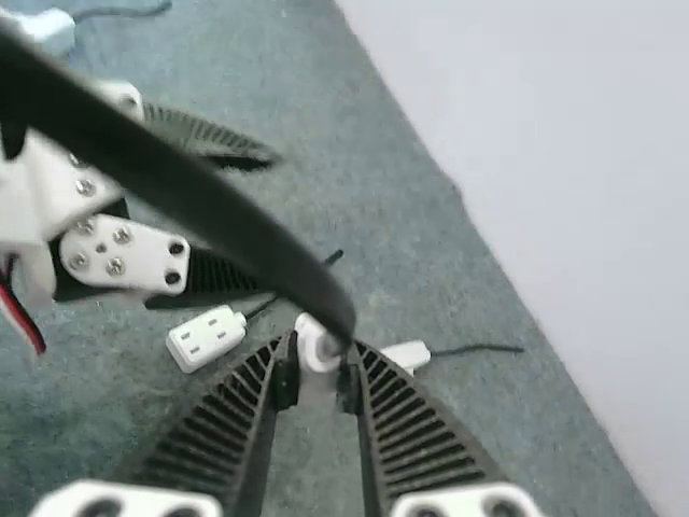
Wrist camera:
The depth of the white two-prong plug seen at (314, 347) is 11.9 centimeters.
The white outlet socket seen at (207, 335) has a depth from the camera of 34.5 centimeters.
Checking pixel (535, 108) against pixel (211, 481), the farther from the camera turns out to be pixel (535, 108).
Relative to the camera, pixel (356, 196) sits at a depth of 50.7 centimeters.
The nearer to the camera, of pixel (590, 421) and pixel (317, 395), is pixel (317, 395).
